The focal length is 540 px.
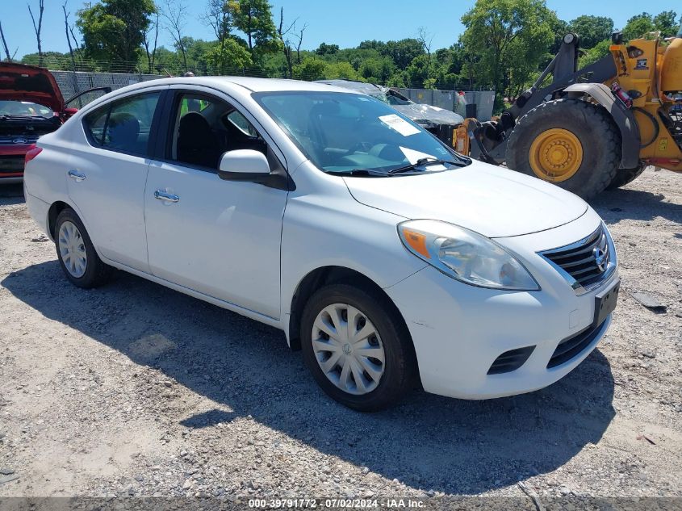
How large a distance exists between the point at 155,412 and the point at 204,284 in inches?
34.6

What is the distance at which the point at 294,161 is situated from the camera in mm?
3072

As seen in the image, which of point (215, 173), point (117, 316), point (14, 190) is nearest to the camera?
point (215, 173)

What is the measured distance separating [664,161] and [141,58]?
1856 inches

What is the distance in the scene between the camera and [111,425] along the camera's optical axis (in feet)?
9.58

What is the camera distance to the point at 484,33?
60.7m

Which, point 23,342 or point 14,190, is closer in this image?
point 23,342

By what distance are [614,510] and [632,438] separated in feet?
1.96

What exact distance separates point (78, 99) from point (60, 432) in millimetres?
21606

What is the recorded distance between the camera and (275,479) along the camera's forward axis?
8.12 ft

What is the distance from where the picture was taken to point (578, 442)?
271 cm

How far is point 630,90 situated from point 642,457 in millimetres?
6659

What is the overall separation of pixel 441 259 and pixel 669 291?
314 centimetres

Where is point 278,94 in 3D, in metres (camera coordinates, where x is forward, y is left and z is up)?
(3.56, 0.42, 1.07)

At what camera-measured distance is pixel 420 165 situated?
3.44 meters

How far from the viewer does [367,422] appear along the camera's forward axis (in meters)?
2.87

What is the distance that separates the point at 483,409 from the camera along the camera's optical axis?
3020 mm

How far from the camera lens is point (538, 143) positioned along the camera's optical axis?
8.05 metres

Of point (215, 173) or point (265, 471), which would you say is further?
point (215, 173)

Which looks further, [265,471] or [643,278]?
[643,278]

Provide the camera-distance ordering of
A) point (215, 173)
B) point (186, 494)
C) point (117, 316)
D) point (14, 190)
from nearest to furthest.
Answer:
point (186, 494) < point (215, 173) < point (117, 316) < point (14, 190)

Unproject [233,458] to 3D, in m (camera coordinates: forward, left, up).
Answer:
(2.62, 0.52, -0.99)

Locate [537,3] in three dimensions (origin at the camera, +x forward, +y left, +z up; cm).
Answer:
(6028, -2202, 2827)
